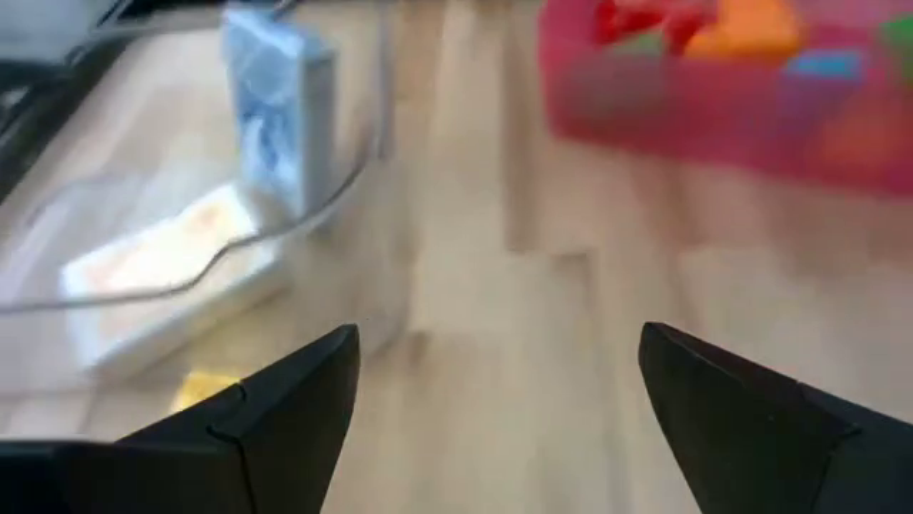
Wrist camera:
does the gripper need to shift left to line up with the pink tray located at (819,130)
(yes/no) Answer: No
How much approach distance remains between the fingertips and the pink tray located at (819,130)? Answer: 0.129 m along the approach axis.
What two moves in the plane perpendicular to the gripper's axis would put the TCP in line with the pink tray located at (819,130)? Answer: You'd move 0.159 m to the right and 0.040 m up.
